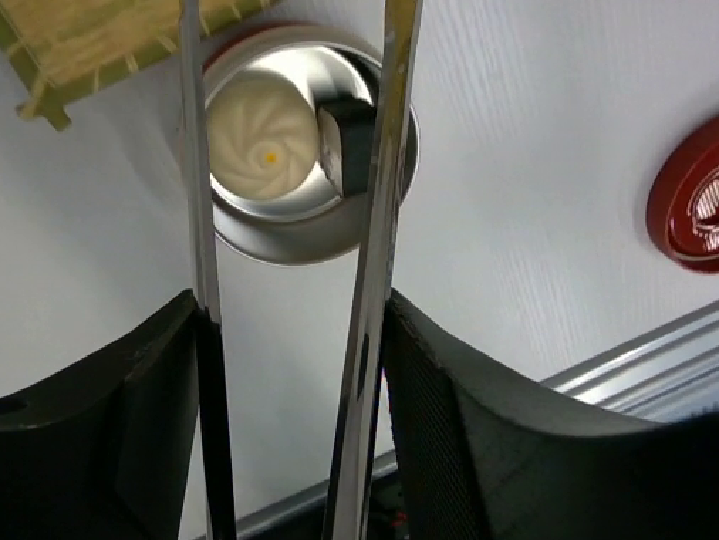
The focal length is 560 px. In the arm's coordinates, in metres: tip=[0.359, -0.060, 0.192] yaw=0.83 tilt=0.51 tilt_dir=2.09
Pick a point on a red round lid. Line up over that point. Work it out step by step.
Red round lid: pixel (691, 201)
Where the gripper would land: (247, 173)
Error right in the picture ≈ 0.297 m
Error up in the picture ≈ -0.048 m
Picture right, in the arm's axes = (cos(yaw), sin(yaw)) = (cos(0.83), sin(0.83)) = (0.675, 0.738)
Picture up, in the arm's axes = (-sin(yaw), cos(yaw)) = (-0.738, 0.675)
Move = error right · picture right + error up · picture up = 0.297 · (0.675, 0.738) + (-0.048) · (-0.738, 0.675) = (0.236, 0.187) m
New position = tip + move = (0.359, -0.060) + (0.236, 0.187) = (0.595, 0.127) m
Length of the move = √(0.236² + 0.187²) = 0.301 m
Lined up before moving (within 0.02 m)? 0.301 ≥ 0.02, so no
